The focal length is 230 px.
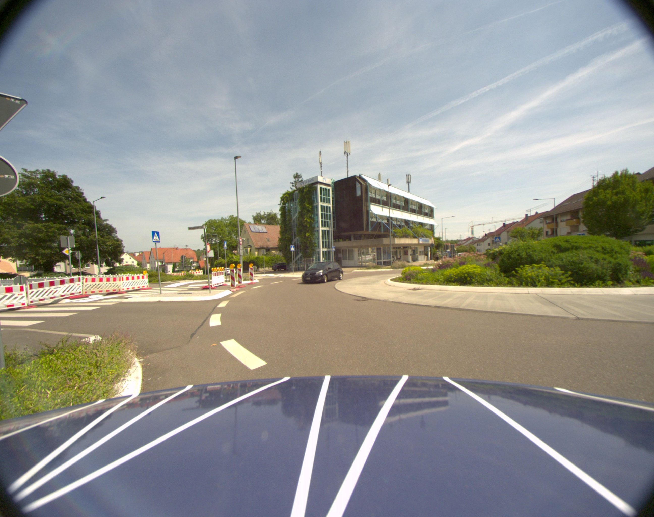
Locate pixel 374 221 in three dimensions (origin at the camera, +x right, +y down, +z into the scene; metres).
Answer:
(7.23, -6.21, 35.64)

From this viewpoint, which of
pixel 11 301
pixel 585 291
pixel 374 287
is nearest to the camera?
pixel 585 291

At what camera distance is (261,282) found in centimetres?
1970

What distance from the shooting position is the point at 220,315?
24.3ft

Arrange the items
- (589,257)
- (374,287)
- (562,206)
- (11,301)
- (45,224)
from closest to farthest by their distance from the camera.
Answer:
1. (589,257)
2. (374,287)
3. (11,301)
4. (45,224)
5. (562,206)

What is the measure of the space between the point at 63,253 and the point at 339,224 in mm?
34455

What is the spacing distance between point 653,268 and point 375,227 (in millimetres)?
28575

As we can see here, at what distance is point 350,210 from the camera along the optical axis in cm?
3480

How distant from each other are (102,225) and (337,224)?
1224 inches

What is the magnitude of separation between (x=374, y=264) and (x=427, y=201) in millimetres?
33245

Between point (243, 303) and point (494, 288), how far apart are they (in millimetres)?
9743

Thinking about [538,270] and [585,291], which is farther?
[538,270]

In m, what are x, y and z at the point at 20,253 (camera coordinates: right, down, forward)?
(-31.93, -0.79, 23.78)

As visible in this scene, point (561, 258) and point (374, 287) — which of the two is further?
point (374, 287)

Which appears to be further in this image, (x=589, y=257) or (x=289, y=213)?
(x=289, y=213)

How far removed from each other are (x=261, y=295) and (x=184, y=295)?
13.0 feet

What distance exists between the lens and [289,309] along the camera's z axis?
7790 mm

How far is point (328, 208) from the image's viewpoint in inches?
1367

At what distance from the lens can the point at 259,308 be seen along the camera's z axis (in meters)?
8.21

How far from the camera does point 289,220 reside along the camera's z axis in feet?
124

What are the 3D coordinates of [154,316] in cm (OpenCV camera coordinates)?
(-591, 187, 780)

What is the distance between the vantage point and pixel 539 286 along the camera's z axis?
311 inches

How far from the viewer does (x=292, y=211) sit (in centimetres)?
3743
